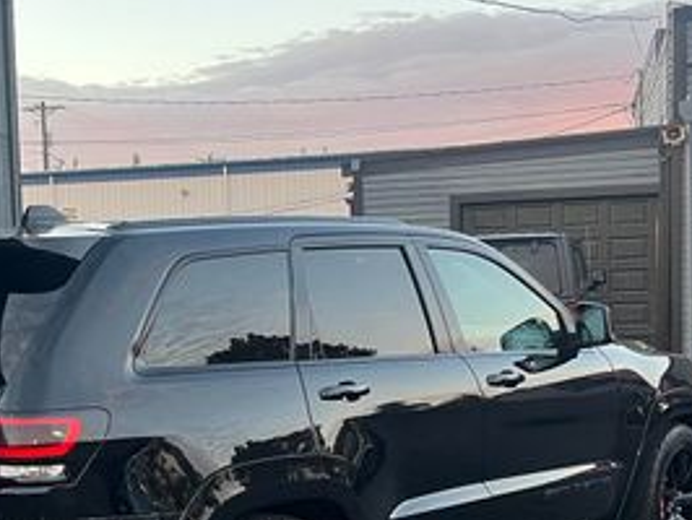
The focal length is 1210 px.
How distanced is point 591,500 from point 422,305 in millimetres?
1377

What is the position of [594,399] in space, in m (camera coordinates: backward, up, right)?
(-5.53, -0.63, 1.09)

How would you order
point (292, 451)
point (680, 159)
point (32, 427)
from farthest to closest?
point (680, 159)
point (292, 451)
point (32, 427)

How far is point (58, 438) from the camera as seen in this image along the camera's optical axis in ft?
10.6

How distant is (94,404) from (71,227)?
0.85 meters

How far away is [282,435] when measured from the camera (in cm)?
383

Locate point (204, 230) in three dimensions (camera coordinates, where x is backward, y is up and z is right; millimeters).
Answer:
(-3960, 97, -464)

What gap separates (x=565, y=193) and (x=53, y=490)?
1550cm

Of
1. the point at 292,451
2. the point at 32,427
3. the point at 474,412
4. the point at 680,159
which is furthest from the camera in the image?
the point at 680,159

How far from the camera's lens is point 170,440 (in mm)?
3475

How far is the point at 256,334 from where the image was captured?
397cm

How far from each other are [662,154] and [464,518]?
13.5 meters

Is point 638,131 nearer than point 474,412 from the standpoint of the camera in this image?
No

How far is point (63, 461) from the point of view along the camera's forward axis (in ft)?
10.6

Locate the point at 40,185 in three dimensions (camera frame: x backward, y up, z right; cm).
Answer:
(-4106, 256, -1046)

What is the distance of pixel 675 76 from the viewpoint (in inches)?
673

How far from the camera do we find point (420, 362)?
4568 millimetres

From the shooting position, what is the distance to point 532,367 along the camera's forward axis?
5171 mm

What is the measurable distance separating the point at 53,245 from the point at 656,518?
3.56 m

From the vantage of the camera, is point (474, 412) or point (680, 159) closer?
point (474, 412)

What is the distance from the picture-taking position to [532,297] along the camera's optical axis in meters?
5.48

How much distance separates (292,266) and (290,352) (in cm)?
35

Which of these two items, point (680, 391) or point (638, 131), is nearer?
point (680, 391)
